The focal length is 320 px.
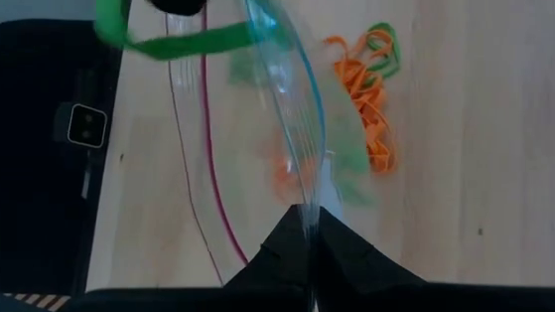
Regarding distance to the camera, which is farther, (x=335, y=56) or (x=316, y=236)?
(x=335, y=56)

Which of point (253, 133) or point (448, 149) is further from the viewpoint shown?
point (253, 133)

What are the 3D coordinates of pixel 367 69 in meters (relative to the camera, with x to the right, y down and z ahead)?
(0.084, -0.081, 0.302)

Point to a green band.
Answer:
(177, 42)

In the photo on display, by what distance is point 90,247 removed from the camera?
0.368m

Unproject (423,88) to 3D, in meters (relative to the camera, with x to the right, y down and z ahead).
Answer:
(0.129, -0.059, 0.285)

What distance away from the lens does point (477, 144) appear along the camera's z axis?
10.47 inches

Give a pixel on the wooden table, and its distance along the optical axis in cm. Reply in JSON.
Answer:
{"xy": [470, 130], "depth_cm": 26.9}

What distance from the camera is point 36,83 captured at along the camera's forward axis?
0.423 meters

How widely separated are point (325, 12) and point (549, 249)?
0.914ft

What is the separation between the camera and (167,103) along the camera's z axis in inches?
14.40

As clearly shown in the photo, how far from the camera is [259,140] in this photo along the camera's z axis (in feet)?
1.065

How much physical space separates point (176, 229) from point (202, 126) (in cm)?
11.3

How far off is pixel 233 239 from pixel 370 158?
153 millimetres

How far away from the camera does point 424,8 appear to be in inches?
11.64

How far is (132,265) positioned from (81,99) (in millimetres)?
194

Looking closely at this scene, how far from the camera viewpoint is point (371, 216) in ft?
0.924

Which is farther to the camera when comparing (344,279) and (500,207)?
(500,207)

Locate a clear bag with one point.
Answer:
[286,130]

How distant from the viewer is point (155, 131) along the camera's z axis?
0.365 meters
